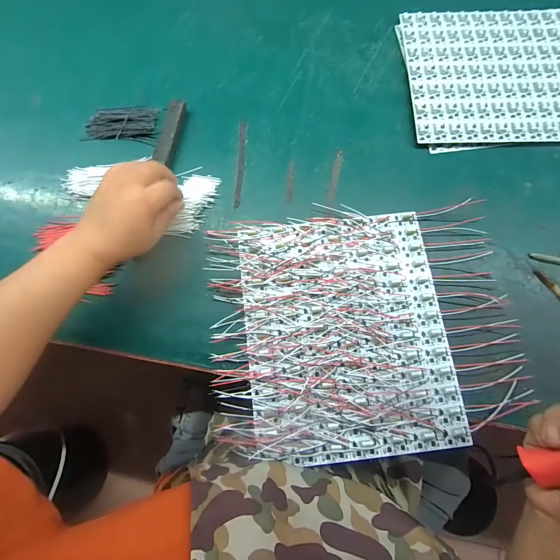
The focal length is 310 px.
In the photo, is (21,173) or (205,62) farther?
(205,62)

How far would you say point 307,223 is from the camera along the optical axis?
412 millimetres

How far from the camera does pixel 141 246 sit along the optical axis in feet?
1.124

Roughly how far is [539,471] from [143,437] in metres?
1.211

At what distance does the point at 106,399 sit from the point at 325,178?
1.099 metres

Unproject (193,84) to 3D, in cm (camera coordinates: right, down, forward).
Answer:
(-13.3, -30.4, 47.9)

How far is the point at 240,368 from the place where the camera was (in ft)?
1.216

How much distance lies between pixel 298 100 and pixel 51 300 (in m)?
0.426

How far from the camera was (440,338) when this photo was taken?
0.380m

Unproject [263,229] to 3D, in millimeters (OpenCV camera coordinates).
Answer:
(-23, -68, 415)

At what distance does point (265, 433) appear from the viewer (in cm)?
35.7

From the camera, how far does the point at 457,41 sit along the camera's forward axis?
486 mm

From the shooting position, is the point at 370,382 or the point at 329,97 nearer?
the point at 370,382

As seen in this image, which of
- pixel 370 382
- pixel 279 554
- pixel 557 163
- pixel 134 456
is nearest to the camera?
pixel 279 554

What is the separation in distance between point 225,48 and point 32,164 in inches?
13.55

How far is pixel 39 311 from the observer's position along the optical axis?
0.294 m

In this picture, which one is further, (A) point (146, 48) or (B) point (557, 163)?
(A) point (146, 48)

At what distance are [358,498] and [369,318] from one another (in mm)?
191

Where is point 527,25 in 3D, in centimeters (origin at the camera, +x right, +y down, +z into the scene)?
(39.5, -40.7, 49.4)

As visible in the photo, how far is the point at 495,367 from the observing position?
1.227 ft

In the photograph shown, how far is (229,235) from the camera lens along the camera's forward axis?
40.9 cm

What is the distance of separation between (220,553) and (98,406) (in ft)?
3.487

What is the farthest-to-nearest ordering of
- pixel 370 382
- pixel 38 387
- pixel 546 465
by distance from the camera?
pixel 38 387
pixel 370 382
pixel 546 465
